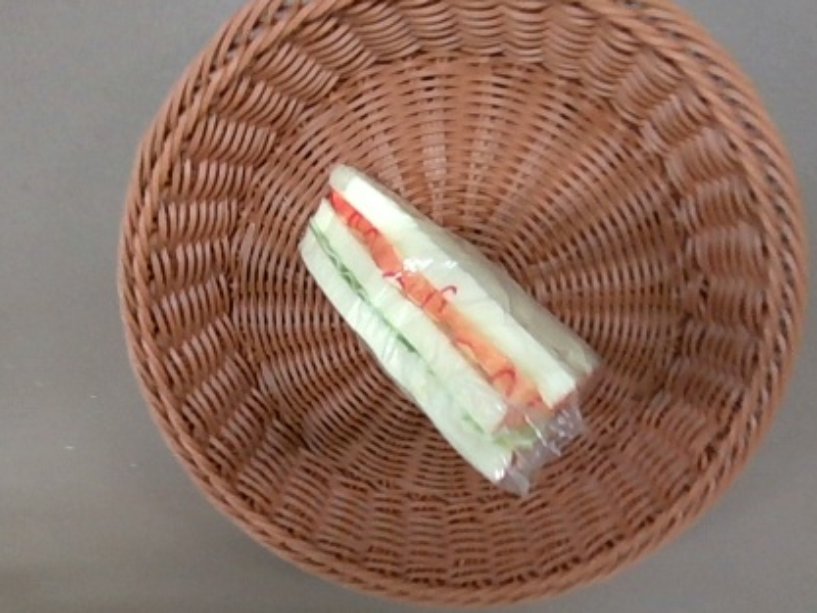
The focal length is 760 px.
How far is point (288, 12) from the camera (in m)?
0.281
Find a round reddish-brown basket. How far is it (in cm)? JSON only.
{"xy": [518, 87], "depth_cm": 32.8}
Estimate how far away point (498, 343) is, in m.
0.270
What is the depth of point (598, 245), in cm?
35.2
